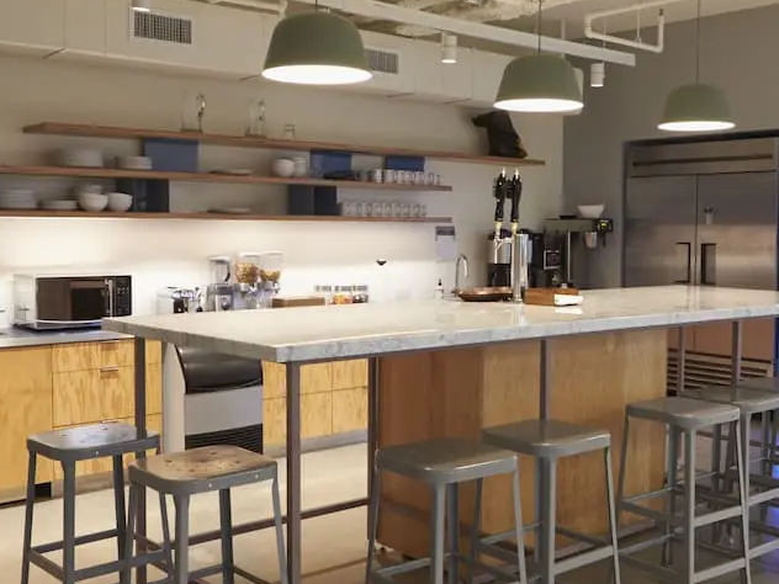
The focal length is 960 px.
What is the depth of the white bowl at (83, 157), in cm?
555.5
